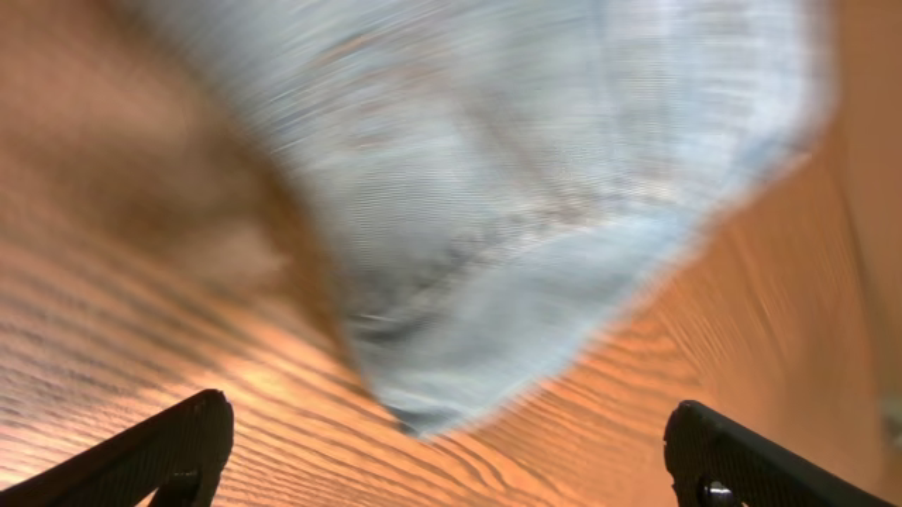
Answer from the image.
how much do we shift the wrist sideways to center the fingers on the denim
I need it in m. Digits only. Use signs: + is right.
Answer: -0.010
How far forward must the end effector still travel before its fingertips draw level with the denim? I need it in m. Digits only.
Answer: 0.102
